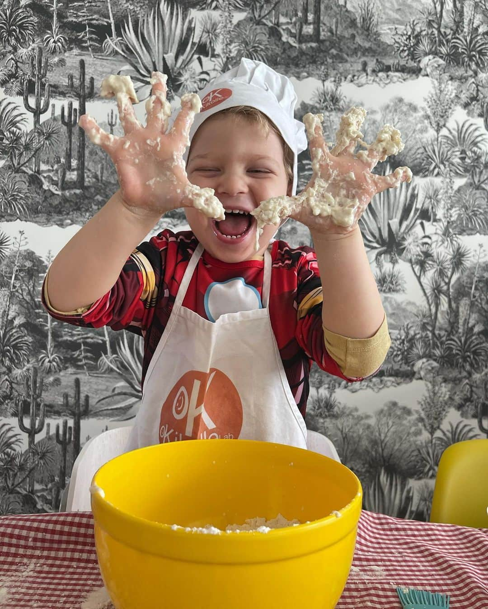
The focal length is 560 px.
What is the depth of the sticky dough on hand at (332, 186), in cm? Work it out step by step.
Edges: (252, 212), (411, 180)
Physical span ~ 15.8 cm
Span in the image = sqrt((411 - 252)**2 + (212 - 180)**2) = 162 px
Depth = focal length * physical span / span in the image = 560 * 15.8 / 162 = 54.6 cm
